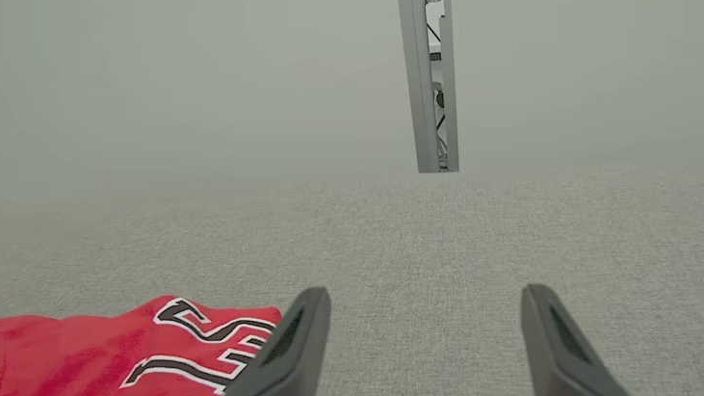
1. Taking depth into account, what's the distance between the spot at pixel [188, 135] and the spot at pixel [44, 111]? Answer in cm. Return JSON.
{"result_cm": 24.5}
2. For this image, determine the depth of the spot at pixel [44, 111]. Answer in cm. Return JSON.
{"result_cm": 86.6}
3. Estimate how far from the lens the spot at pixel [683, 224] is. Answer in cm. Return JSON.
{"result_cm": 30.0}
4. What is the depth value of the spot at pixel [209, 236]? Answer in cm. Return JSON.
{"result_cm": 38.6}
